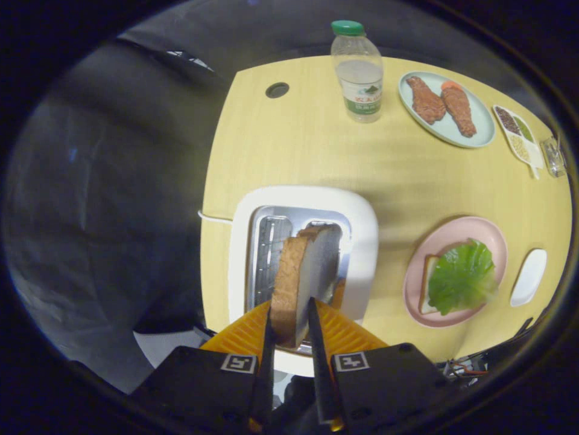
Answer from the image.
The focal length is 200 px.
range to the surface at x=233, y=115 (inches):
15.8
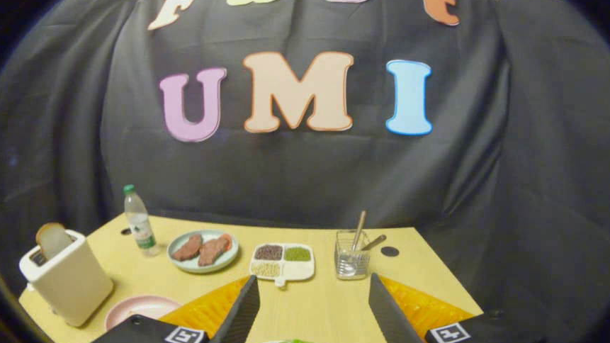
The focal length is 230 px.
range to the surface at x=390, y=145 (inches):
29.3
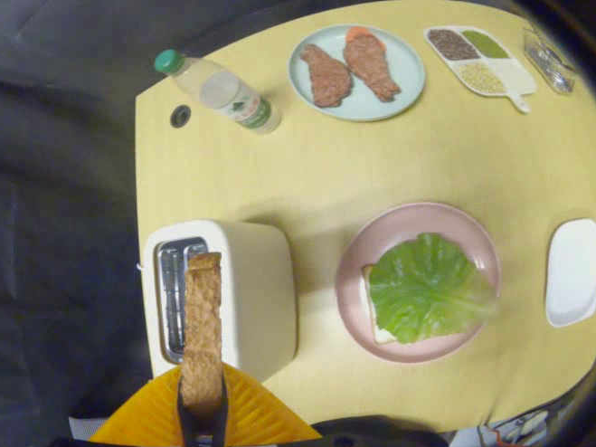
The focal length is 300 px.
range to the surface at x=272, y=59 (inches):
18.5
